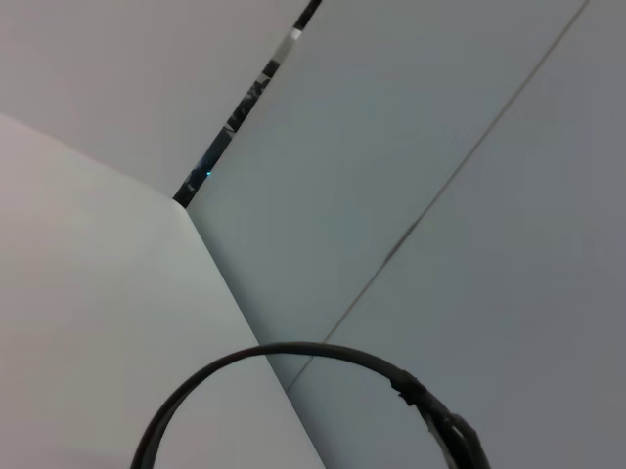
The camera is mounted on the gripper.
- Checking: how far is the surface at column 412, row 414 from my camera right now (centimetres)? Digits only.
= 46.8
- Can you tell me whether the surface at column 526, row 383 or the surface at column 201, row 356 is closer to the camera?
= surface at column 526, row 383
- Distance, the surface at column 423, row 339 to the surface at column 568, row 268 (centimetres)? Digits only.
= 12.9
- Can you tell if the surface at column 93, row 115 is closer to the camera than the surface at column 568, row 268? Write 1 for yes and 0 for no.
= 0
